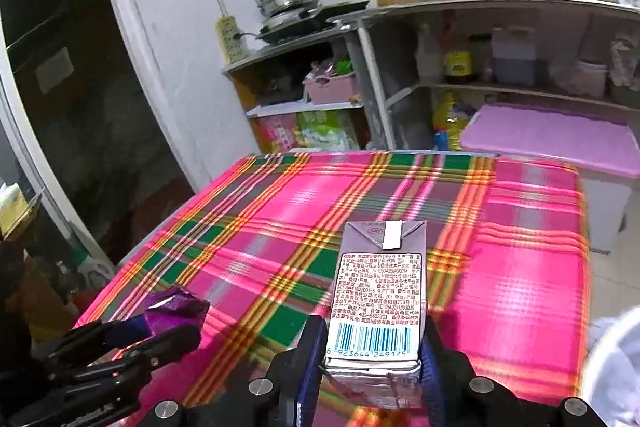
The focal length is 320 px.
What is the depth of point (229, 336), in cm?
26.3
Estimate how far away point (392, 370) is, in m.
0.099
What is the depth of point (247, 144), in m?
1.409
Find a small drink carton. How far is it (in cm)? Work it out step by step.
Position in the image: (380, 308)
Edges: (329, 309), (425, 316)
Size in the image = sqrt((425 - 329)^2 + (316 - 309)^2) = 96 px
True size: about 3.5 cm
Distance = focal length * true size / size in the image = 320 * 3.5 / 96 = 11.7 cm
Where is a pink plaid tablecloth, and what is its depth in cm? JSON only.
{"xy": [520, 270], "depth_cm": 23.9}
